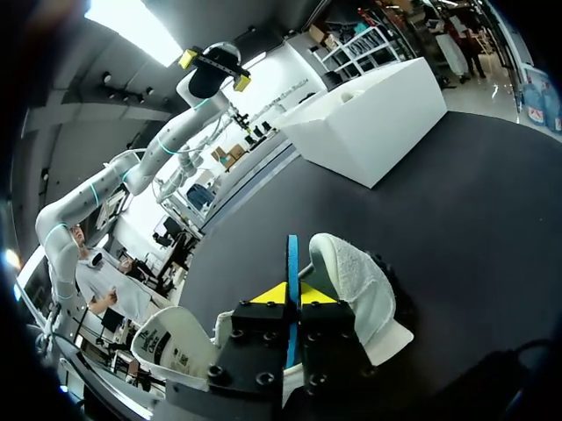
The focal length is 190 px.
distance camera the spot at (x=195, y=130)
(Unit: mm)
457 mm

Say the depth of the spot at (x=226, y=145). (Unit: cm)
386.8 cm

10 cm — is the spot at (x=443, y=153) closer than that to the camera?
no

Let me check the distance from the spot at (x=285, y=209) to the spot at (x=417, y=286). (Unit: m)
0.349 m

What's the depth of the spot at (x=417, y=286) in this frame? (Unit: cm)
14.2 cm

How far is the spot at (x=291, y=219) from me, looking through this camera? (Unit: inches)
15.5 in

